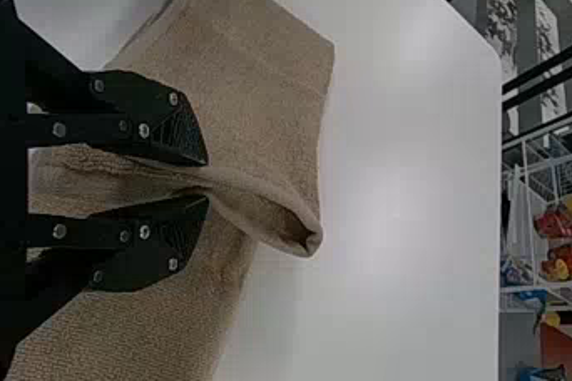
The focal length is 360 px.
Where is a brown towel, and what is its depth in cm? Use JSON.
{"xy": [223, 45], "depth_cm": 34.2}
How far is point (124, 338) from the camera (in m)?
0.229
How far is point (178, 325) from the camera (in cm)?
24.7
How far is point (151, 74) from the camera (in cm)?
29.0
